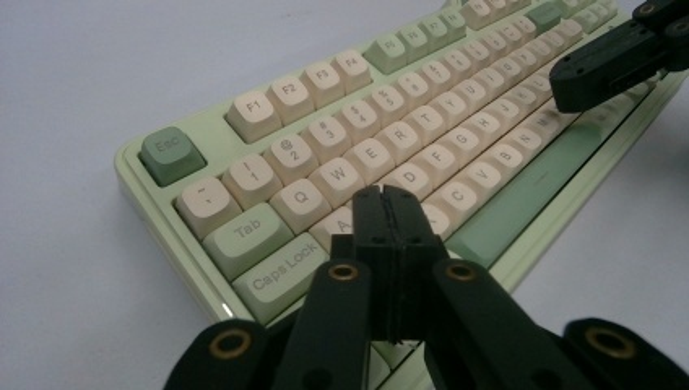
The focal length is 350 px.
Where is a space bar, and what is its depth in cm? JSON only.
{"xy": [489, 231], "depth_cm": 14.1}
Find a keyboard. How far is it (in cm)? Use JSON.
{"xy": [420, 112], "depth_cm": 17.1}
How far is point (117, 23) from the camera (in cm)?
23.3
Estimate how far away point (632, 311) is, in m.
0.159
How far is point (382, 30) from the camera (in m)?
0.268
